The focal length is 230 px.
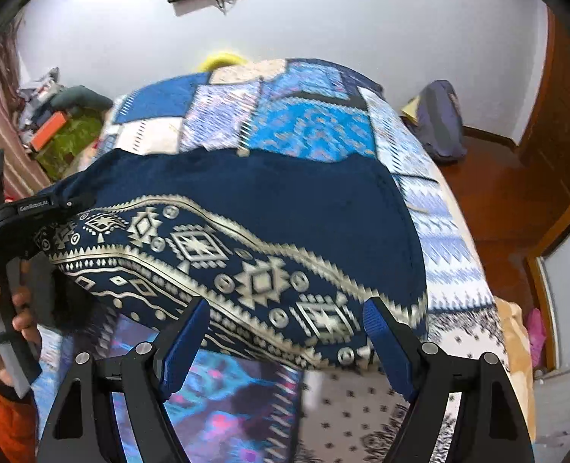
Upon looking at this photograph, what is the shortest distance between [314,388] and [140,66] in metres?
1.641

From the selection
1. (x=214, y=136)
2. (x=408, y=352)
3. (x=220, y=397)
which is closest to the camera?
(x=408, y=352)

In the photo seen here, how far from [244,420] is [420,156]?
456 millimetres

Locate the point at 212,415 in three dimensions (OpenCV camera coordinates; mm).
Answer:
(-58, 144, 135)

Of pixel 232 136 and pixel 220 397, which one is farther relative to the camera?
pixel 232 136

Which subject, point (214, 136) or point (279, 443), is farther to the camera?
point (214, 136)

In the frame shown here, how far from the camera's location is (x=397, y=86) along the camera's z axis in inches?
41.05

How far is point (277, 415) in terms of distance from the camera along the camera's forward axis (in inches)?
5.57

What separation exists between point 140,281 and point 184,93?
521 millimetres

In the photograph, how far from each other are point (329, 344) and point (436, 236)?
22.0cm

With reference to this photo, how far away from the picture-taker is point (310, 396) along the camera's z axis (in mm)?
156

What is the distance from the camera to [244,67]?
1.741 feet

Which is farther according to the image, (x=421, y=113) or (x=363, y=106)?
(x=421, y=113)

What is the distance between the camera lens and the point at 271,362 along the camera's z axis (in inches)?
6.90

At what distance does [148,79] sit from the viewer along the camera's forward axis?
1027mm

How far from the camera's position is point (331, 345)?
0.493 feet

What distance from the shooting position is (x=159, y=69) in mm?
984

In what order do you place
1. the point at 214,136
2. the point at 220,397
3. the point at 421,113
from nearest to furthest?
the point at 220,397
the point at 214,136
the point at 421,113

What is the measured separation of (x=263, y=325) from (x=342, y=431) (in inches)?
4.57

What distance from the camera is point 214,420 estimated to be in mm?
132

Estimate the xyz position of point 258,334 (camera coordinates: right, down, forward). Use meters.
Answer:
(-0.018, 0.070, 0.149)

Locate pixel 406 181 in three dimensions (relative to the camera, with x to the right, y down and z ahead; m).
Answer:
(0.192, -0.081, 0.330)

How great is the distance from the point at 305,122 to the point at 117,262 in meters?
0.342
